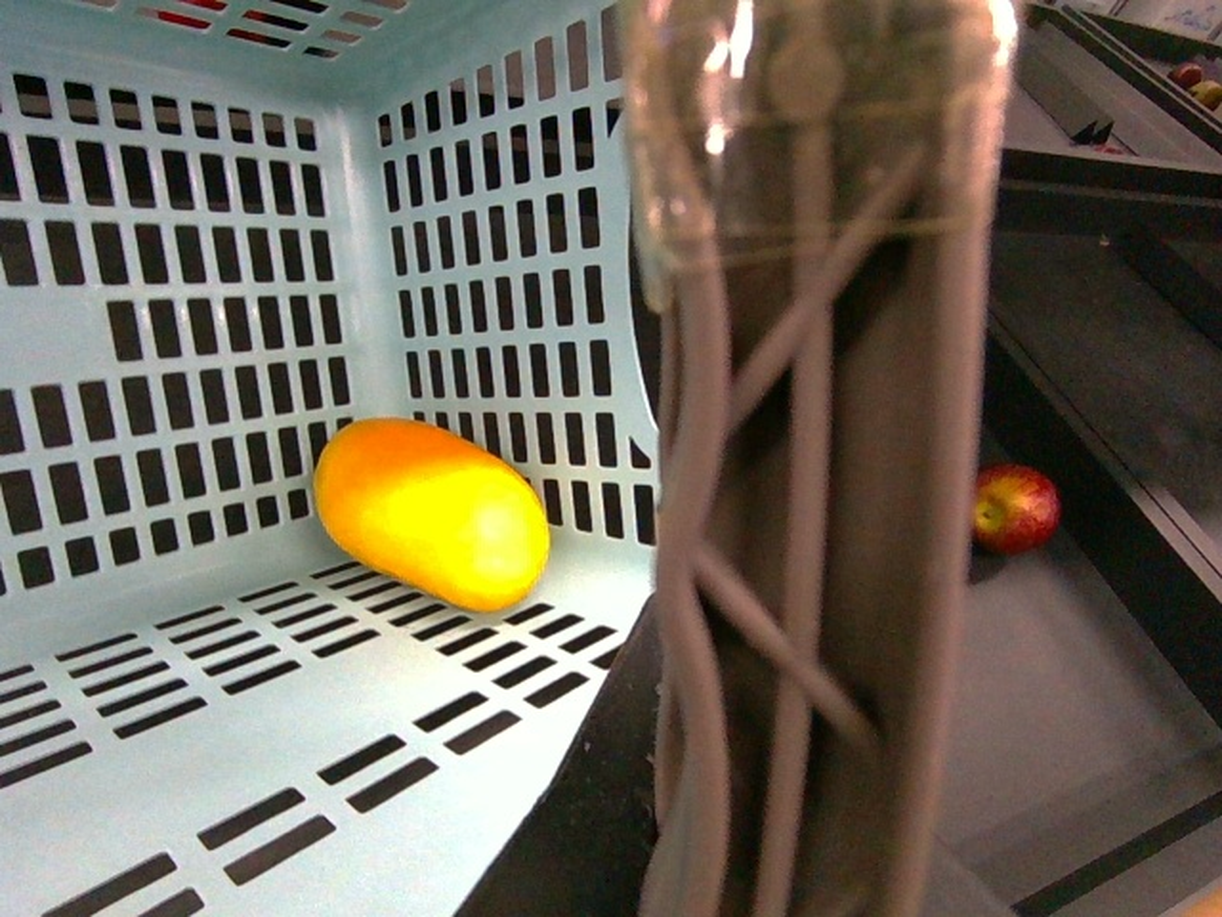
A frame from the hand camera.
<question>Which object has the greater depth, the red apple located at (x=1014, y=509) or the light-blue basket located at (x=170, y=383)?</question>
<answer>red apple</answer>
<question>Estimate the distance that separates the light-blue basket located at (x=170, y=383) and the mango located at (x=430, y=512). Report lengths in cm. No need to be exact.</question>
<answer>11</answer>
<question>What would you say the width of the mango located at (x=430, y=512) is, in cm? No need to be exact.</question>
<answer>6</answer>
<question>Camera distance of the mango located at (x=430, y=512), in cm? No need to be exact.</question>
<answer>29</answer>
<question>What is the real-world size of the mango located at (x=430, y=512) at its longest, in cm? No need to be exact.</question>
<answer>10</answer>
